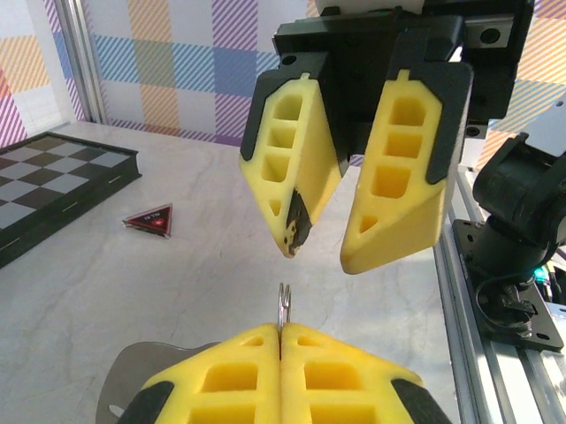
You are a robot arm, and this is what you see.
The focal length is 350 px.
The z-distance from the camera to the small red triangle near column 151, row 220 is 43.8 cm.
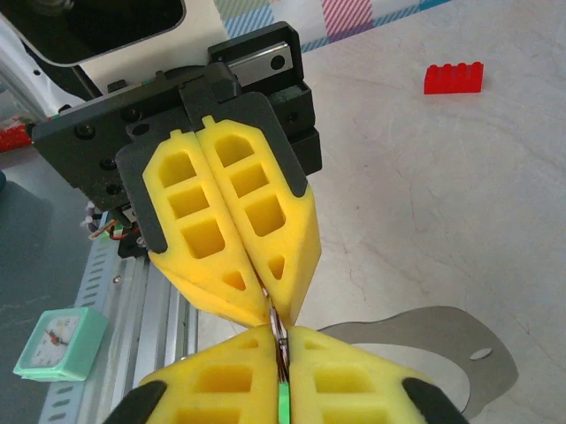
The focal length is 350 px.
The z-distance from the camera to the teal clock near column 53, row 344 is 32.1 cm.
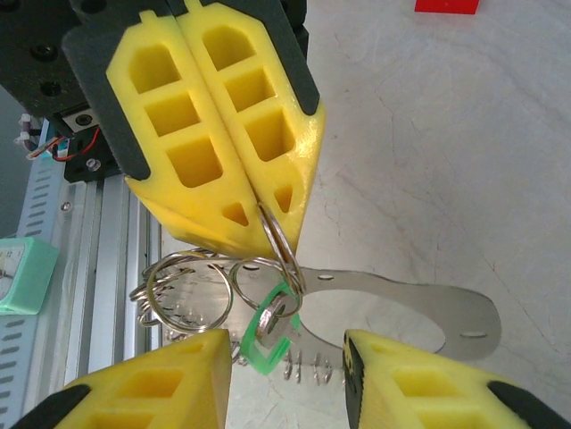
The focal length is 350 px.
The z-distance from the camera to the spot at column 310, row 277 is 27.1 cm.
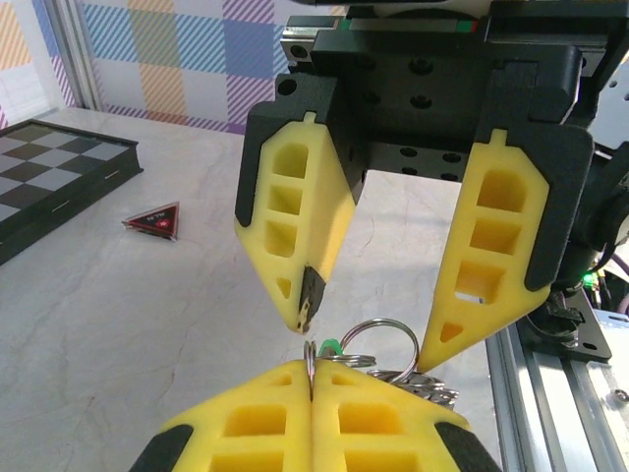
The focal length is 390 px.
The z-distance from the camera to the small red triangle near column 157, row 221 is 42.6 cm.
